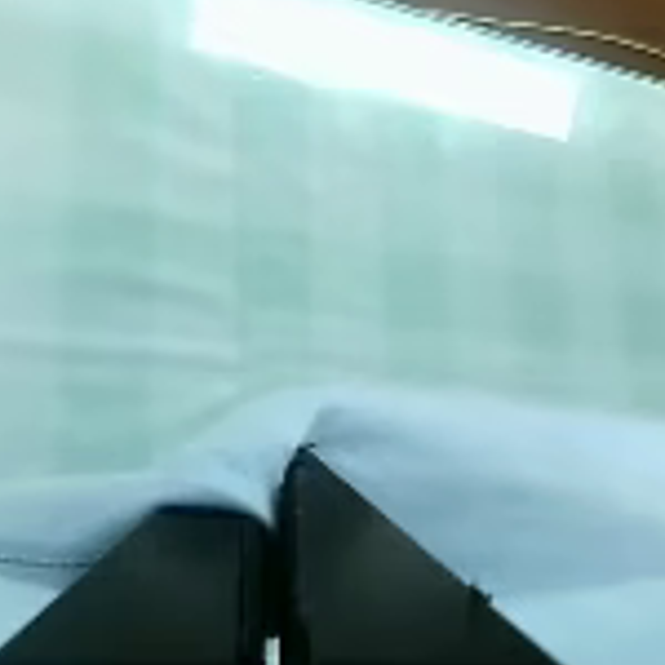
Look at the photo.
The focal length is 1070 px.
- When you look at this photo, can you tell me which of the two, pixel (11, 19) or pixel (387, 11), is positioned farther away from the camera that took it? Tell me briefly.
- pixel (387, 11)
- Tell me the distance from the viewpoint to pixel (432, 130). (Unit: inches) Tell me briefly.
- Roughly 21.5 in from the viewpoint.
- depth from camera for pixel (653, 228)
(Unit: inches) Tell me briefly.
- Approximately 24.2 in.
- How far does the camera sit from pixel (512, 374)? (Unit: inches) Tell me briefly.
- That's 21.0 in.
